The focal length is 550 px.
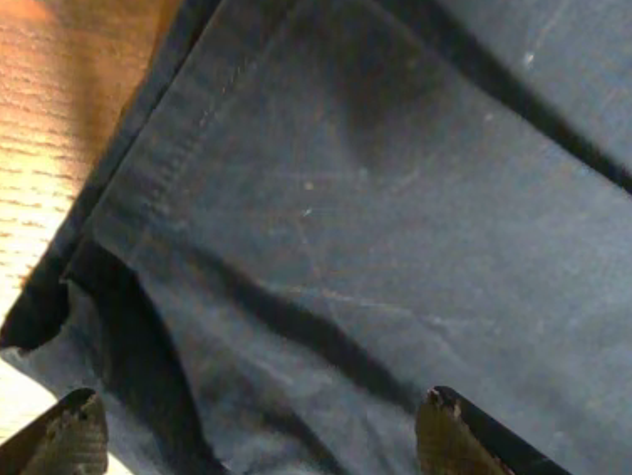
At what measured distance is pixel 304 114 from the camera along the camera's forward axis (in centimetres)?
13.1

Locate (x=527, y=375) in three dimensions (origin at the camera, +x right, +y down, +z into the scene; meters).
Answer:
(0.065, 0.042, 0.176)

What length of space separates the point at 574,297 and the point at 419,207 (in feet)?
0.196

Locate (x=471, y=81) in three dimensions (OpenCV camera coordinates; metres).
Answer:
(0.038, -0.039, 0.139)

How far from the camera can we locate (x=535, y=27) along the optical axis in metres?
0.138

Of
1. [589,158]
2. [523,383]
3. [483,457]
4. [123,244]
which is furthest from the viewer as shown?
[523,383]

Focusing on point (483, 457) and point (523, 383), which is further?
point (523, 383)

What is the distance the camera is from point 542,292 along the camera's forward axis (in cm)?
16.6

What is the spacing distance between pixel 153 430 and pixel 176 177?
0.068 m

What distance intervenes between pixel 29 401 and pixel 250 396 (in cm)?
6.0

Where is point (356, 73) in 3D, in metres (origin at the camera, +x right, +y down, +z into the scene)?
(0.009, -0.039, 0.131)

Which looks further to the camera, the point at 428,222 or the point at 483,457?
the point at 428,222

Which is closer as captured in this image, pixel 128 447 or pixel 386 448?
pixel 128 447

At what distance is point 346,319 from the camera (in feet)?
0.505

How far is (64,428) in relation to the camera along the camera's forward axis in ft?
0.245

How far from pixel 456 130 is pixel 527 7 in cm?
3.3

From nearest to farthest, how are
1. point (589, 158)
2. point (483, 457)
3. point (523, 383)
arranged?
point (483, 457) → point (589, 158) → point (523, 383)

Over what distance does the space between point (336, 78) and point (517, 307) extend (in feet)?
0.287

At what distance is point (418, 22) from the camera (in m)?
0.130

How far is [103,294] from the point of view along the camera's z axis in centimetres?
13.4

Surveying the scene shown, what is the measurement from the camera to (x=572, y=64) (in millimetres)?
144

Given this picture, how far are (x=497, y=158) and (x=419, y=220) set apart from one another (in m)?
0.026

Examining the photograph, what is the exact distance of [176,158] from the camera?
0.419ft
